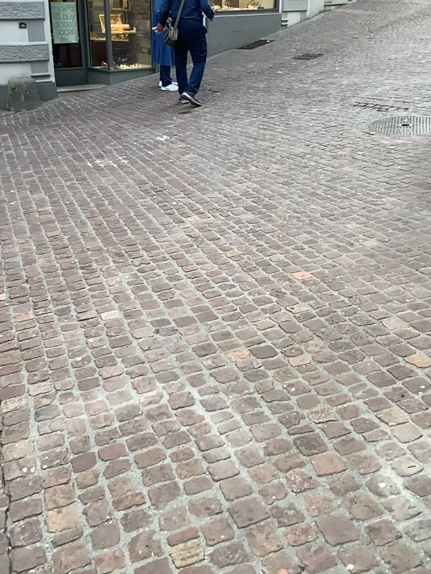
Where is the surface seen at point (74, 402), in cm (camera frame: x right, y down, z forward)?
(-55, 45, 270)

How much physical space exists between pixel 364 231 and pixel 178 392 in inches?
78.7

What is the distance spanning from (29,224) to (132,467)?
2986mm

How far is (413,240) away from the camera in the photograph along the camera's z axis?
401cm

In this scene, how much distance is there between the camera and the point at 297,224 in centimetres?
440

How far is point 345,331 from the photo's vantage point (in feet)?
10.0

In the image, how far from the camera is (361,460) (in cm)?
223

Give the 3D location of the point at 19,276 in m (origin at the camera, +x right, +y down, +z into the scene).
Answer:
(-1.14, -0.06, 4.01)

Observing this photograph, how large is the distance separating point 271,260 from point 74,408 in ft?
5.34

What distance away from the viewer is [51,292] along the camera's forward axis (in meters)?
3.75

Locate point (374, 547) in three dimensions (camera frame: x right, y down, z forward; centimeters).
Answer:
(44, 71, 188)

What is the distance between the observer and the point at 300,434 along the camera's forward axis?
2.39 metres

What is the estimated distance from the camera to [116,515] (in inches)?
82.3

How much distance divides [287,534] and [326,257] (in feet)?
7.08

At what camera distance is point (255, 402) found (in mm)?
2593

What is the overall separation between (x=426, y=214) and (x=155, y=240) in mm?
1755

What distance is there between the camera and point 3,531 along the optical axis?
81.9 inches
